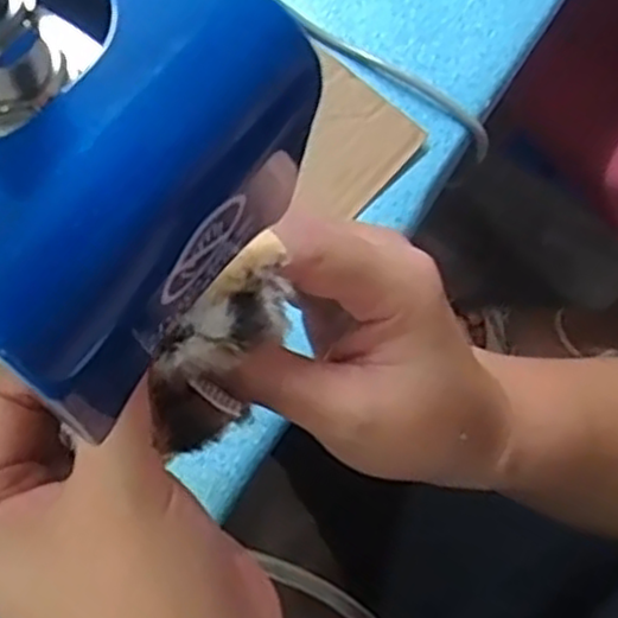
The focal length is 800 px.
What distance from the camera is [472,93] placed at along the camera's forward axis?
0.477 m

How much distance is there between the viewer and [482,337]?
1.254 metres

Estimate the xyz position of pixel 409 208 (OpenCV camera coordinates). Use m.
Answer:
(0.055, -0.058, 0.455)

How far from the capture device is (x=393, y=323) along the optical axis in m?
0.265

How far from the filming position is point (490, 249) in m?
1.283

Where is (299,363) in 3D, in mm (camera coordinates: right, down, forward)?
(-4, 16, 265)

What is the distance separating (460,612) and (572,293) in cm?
82.1

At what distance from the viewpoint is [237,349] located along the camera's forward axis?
9.34 inches

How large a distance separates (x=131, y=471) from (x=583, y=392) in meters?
0.216

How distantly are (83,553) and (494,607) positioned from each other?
0.395m

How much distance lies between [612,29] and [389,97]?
268 mm

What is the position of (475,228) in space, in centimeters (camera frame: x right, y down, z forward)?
(25.2, -12.9, 126.7)

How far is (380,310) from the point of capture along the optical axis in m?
0.262

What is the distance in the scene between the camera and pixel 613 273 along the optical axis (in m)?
1.256

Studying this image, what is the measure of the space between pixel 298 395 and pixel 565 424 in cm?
12.8

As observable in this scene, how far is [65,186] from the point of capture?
125 millimetres

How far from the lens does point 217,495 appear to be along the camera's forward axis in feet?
1.337

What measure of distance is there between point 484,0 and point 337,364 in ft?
1.062
